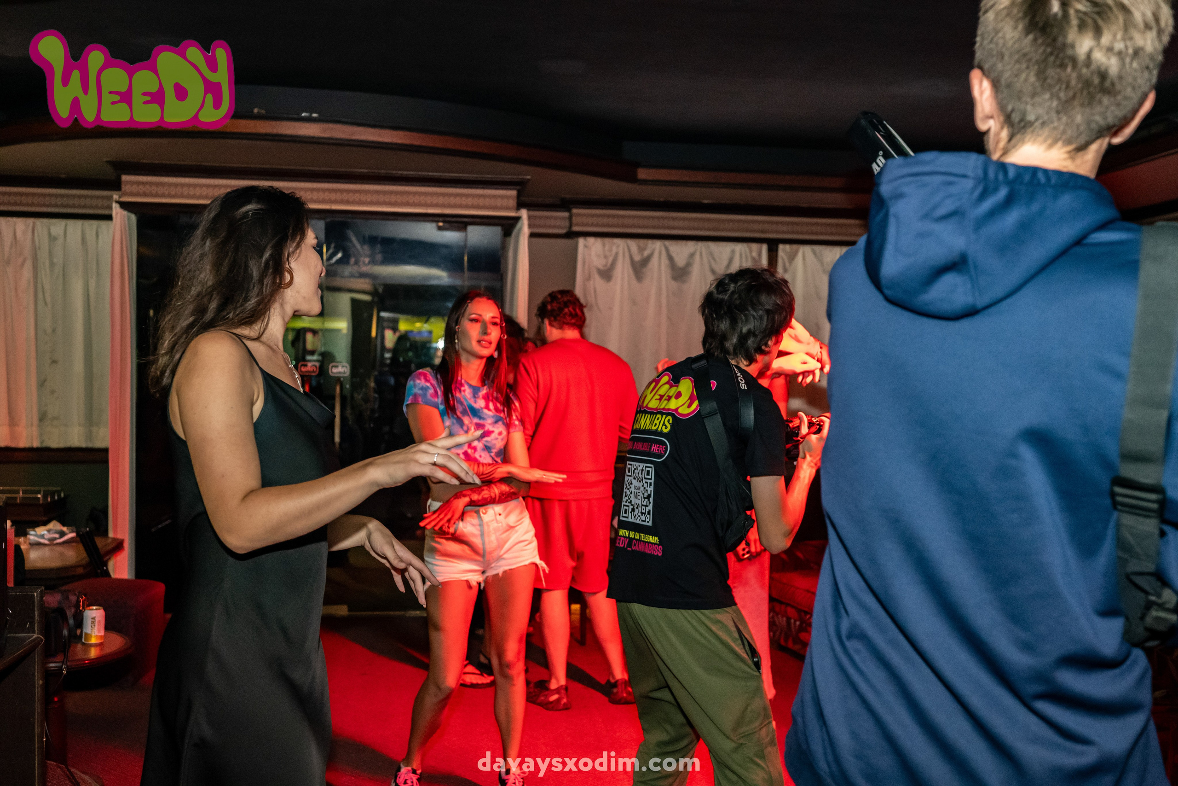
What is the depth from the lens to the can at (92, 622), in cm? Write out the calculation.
Opposite edges: (93, 605), (93, 644)
Physical size across the line of sight ~ 13.3 cm
Size in pixels = 644 - 605 = 39 px
Focal length ~ 1150 px
Depth = focal length * physical size / size in pixels = 1150 * 13.3 / 39 = 392.2 cm
